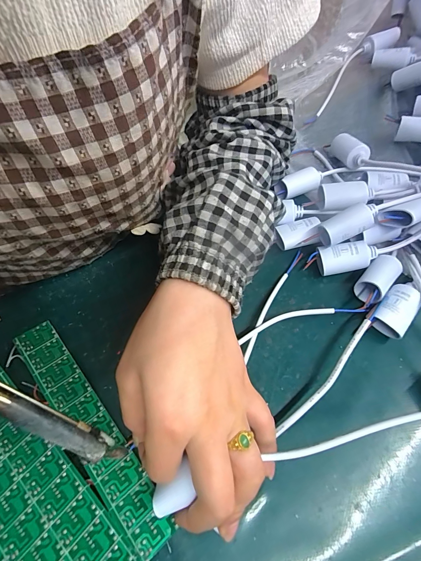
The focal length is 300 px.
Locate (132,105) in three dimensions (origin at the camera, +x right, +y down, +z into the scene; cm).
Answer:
(-4.3, -9.8, 16.7)

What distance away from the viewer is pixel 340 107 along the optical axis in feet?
1.333

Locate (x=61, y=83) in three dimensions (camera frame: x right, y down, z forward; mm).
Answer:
(-75, -100, 151)

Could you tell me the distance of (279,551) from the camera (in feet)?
0.647

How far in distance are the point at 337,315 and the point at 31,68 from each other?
0.271m

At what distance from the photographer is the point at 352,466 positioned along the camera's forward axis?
0.719 feet

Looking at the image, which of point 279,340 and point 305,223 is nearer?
point 279,340

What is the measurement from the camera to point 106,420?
0.229 m

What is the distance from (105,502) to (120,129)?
0.780 feet

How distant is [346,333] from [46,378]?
255 millimetres

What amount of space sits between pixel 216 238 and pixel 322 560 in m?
0.221

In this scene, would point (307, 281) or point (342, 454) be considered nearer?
point (342, 454)

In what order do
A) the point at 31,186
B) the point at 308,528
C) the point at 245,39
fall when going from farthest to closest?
1. the point at 245,39
2. the point at 308,528
3. the point at 31,186

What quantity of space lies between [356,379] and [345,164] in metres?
0.233

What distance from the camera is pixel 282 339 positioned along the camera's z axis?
265mm

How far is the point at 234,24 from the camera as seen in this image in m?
0.214

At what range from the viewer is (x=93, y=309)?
0.933 ft

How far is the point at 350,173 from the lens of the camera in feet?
1.154

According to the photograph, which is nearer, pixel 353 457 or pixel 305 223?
pixel 353 457

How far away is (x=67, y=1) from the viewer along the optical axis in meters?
0.139

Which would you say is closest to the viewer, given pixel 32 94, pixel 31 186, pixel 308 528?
pixel 32 94

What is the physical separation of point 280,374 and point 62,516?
0.599ft

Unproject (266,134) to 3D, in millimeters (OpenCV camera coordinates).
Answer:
(50, -131, 268)
